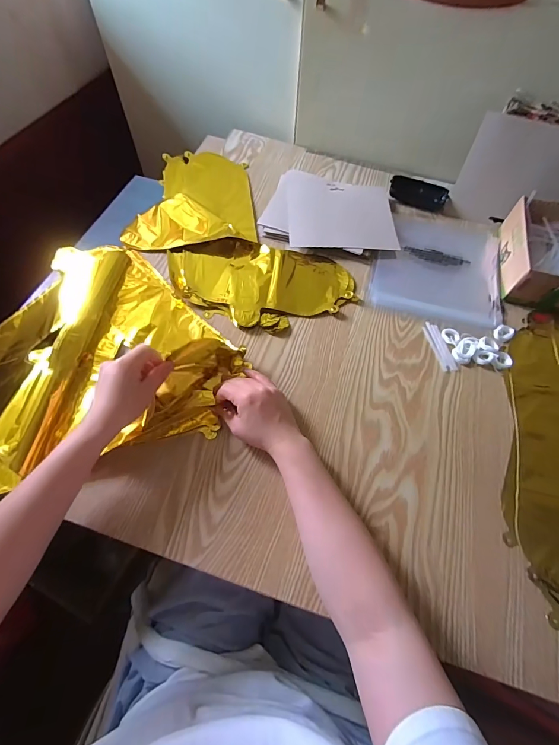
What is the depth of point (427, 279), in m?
0.608
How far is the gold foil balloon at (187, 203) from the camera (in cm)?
65.2
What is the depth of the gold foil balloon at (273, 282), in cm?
57.0
